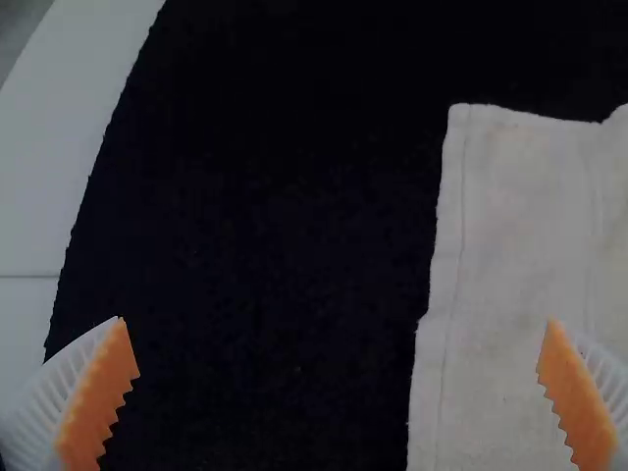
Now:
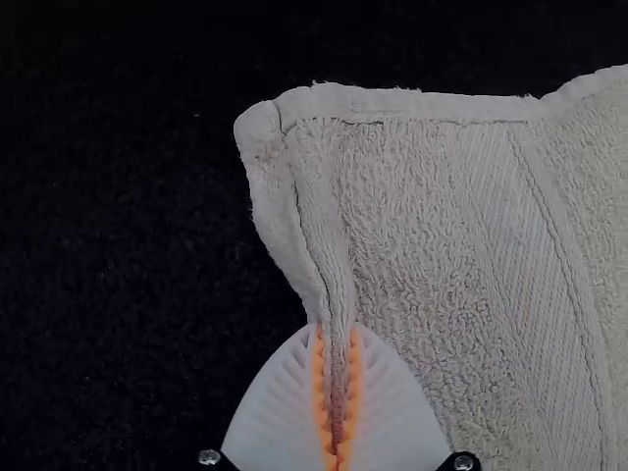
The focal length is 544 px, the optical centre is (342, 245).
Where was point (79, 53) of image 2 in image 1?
[365, 61]
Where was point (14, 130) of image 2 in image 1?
[328, 91]
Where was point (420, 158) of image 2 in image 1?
[522, 135]
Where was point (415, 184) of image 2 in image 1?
[517, 146]
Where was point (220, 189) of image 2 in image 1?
[432, 133]
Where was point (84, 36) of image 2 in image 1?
[367, 53]
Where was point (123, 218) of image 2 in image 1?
[386, 137]
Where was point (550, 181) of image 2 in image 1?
[586, 155]
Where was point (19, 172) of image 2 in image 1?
[332, 110]
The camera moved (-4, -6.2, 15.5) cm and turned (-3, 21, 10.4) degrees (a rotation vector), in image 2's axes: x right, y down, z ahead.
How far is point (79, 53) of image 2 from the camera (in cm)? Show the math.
In image 1: (365, 61)
Lens distortion: too large to triangulate
Depth by eye: about 13.9 cm
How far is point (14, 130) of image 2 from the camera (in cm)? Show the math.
In image 1: (328, 91)
Lens distortion: too large to triangulate
Depth by eye: about 12.7 cm
